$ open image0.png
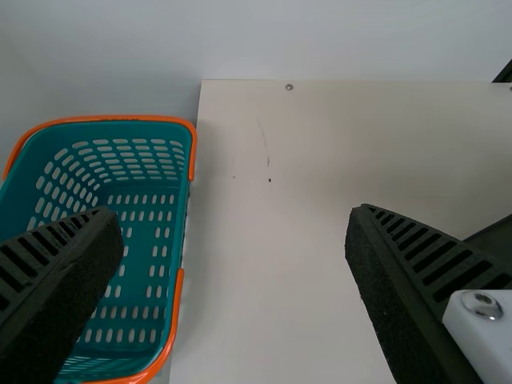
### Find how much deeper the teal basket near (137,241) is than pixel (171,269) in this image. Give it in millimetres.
231

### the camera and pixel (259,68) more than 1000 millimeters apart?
no

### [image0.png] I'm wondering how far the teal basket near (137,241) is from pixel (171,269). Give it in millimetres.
265

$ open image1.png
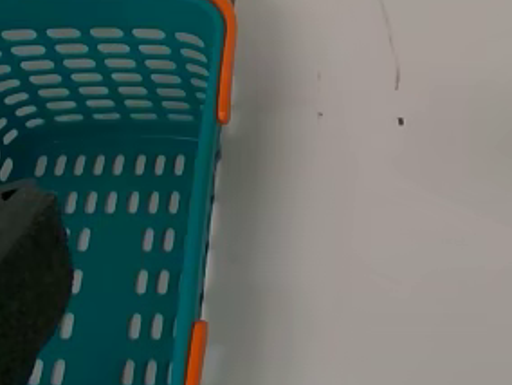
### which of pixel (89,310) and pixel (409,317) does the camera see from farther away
pixel (89,310)

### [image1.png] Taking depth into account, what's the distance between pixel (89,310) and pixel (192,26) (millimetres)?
250

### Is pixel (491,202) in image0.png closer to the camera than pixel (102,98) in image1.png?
yes

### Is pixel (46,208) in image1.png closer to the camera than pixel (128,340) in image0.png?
yes

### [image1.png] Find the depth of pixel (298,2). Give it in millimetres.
545

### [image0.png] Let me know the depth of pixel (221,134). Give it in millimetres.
546

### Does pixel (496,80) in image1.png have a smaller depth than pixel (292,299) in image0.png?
no

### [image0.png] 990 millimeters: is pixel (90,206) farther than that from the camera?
no

